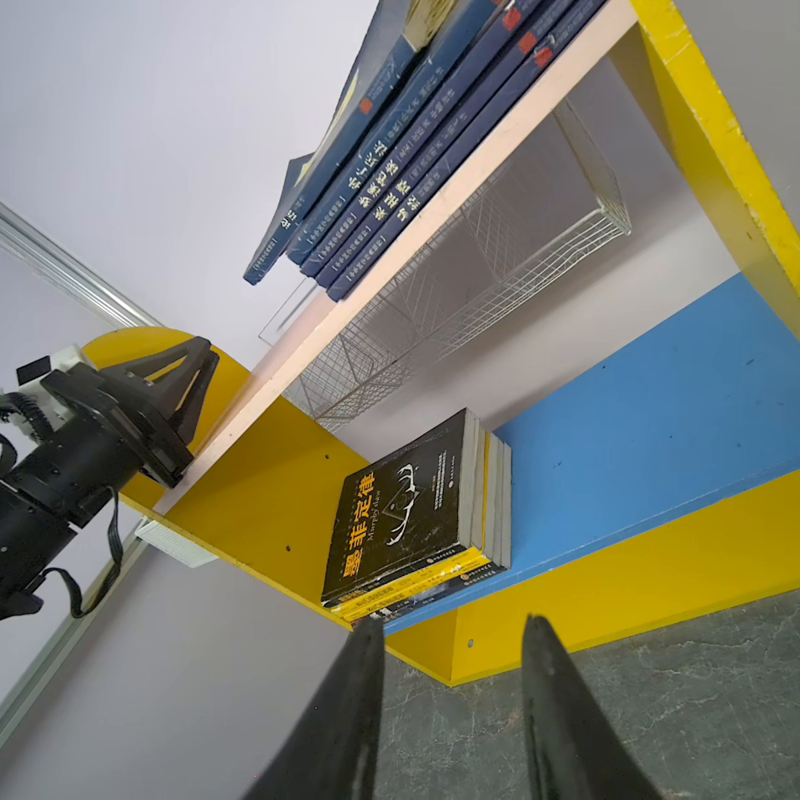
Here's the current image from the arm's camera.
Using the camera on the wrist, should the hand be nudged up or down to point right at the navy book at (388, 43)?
up
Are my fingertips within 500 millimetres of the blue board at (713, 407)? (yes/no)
yes
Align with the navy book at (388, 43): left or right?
left
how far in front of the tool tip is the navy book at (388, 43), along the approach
169 millimetres
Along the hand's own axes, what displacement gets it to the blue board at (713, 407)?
right by 211 millimetres; down by 87 millimetres; forward by 246 millimetres
